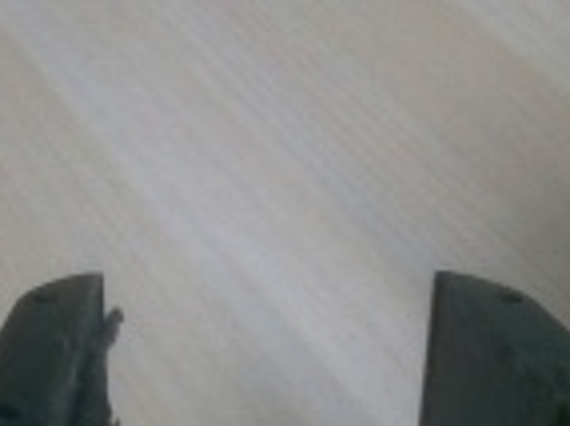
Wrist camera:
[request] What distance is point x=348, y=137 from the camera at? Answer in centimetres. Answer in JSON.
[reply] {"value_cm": 17.6}
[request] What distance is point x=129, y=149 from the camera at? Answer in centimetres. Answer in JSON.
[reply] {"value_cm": 17.5}
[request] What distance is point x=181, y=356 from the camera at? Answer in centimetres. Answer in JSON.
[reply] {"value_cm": 15.0}
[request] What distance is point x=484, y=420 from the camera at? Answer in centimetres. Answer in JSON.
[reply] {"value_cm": 8.7}
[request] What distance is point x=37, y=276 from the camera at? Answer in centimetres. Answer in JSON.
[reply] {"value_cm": 15.9}
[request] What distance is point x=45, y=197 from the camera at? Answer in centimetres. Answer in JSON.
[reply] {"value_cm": 16.9}
